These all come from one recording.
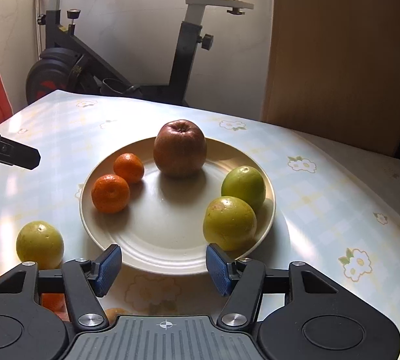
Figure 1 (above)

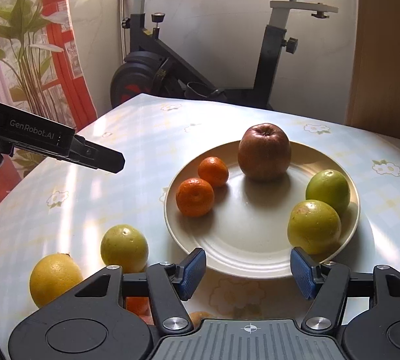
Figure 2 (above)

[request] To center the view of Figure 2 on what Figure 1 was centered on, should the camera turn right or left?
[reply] Right
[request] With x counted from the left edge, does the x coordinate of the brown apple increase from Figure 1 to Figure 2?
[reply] Yes
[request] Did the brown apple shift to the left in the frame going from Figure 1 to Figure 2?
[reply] No
